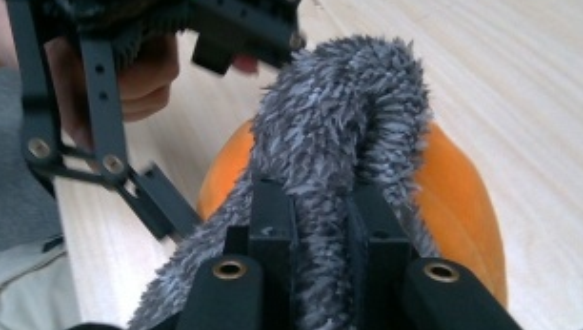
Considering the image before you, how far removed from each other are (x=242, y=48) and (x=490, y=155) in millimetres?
189

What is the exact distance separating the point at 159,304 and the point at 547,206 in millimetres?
244

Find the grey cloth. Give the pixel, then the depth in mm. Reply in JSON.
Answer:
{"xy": [343, 107], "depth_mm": 103}

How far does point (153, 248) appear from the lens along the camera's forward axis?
9.80 inches

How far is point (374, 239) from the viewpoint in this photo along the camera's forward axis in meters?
0.072

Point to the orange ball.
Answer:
(458, 203)

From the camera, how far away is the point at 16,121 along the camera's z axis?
1.261 metres

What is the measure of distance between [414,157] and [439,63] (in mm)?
248

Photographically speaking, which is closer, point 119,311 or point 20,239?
point 119,311

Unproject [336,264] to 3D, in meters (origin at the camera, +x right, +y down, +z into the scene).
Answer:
(0.009, 0.020, 0.082)

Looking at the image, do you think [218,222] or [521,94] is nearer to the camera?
[218,222]

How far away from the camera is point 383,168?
0.104 metres

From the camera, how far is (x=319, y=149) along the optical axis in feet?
0.313

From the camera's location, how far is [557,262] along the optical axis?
0.761 feet

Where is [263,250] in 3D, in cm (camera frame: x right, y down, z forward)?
(-0.5, 1.5, 7.2)

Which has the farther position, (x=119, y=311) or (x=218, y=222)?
(x=119, y=311)

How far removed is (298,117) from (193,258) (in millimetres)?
41

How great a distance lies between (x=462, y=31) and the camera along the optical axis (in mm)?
353

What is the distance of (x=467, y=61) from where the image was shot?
1.087ft
